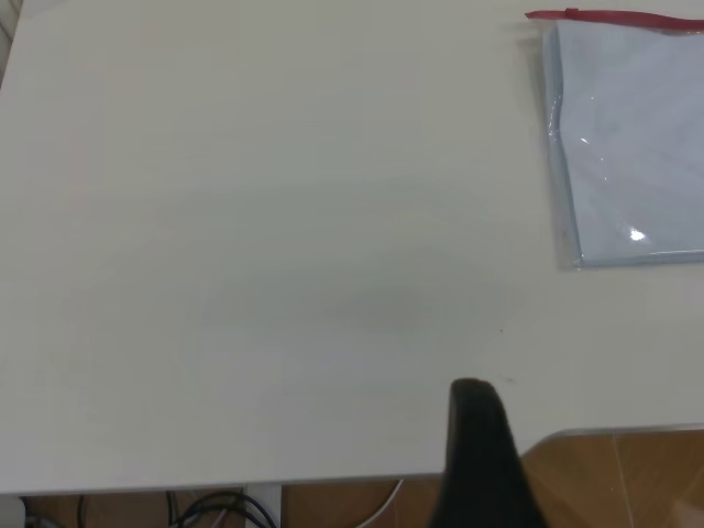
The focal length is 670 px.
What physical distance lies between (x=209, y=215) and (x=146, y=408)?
0.513 feet

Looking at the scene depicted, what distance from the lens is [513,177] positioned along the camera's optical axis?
54.1 centimetres

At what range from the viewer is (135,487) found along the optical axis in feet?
1.478

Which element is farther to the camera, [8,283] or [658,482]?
[658,482]

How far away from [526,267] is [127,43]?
0.403 meters

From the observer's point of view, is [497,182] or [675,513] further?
[675,513]

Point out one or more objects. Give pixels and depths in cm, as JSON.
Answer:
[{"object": "brown panel", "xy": [615, 474], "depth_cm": 127.1}, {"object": "bag", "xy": [631, 144], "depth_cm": 54.2}]

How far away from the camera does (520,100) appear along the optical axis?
22.51 inches

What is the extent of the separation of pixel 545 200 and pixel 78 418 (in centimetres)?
37.9

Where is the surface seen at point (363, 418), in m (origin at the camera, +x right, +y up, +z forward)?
(0.003, -0.101, 0.464)

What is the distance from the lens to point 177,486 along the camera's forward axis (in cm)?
45.1

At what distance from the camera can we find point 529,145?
55.3 cm

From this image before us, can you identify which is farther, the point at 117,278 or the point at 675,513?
the point at 675,513

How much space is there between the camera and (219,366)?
48.2 cm

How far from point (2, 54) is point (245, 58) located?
0.728ft

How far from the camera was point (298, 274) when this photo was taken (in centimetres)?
51.1

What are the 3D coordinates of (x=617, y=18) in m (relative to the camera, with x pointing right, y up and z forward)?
(0.220, 0.217, 0.582)

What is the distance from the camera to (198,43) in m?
0.608
